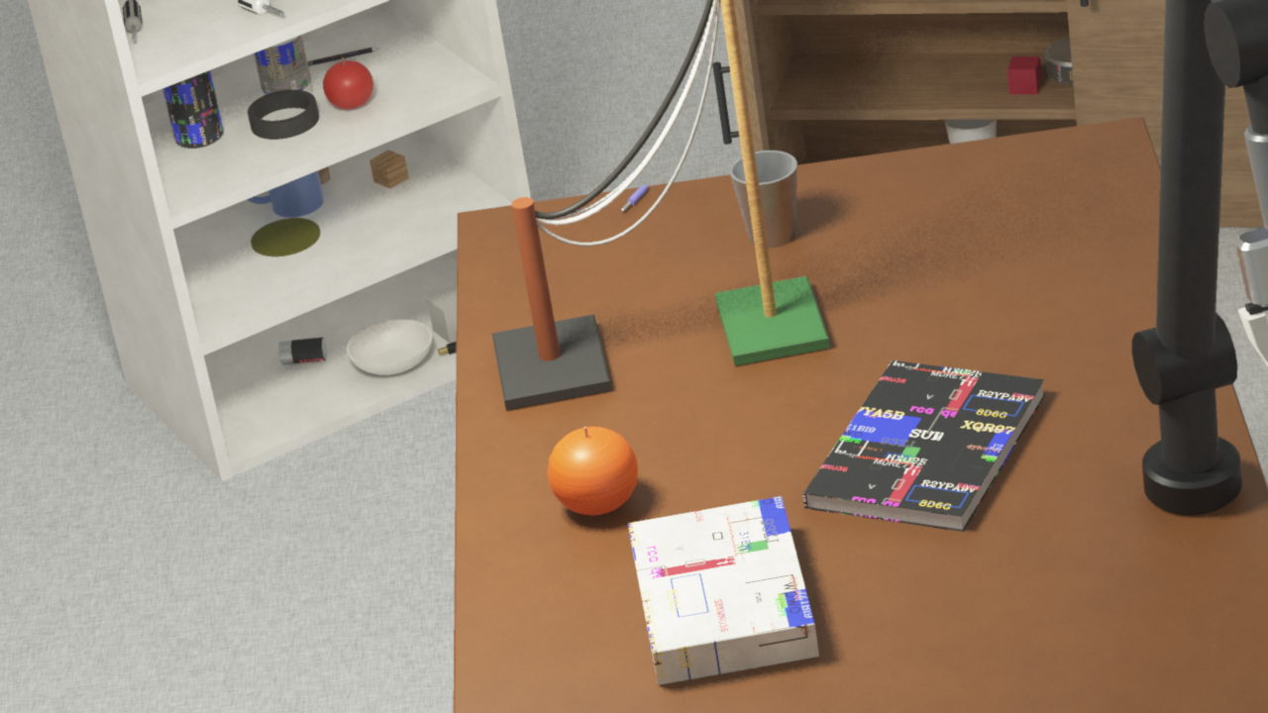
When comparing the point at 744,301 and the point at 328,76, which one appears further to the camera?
the point at 328,76

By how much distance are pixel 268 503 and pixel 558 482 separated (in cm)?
152.6

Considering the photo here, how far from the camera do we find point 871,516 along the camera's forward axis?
317.0cm

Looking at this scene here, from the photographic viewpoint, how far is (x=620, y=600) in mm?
3117

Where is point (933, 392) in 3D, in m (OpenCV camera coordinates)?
(0.278, 0.034, 3.294)

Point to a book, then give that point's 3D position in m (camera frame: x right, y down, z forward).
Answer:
(925, 446), at (0.265, 0.081, 3.222)

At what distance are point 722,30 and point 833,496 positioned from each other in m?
2.54

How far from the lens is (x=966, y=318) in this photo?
134.88 inches

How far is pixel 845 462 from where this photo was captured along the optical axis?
10.554ft

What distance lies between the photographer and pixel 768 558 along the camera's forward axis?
10.100 ft

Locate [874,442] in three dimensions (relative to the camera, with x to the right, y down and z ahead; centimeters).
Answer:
(21.9, 7.8, 323.9)

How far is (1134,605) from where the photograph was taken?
300.9 cm

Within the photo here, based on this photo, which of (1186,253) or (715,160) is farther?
(715,160)

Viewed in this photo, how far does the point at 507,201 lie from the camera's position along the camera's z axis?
4.83 m

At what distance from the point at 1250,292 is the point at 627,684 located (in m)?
0.67

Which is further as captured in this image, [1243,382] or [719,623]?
[1243,382]

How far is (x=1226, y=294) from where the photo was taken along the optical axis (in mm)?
4774

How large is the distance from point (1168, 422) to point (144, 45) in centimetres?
185.3
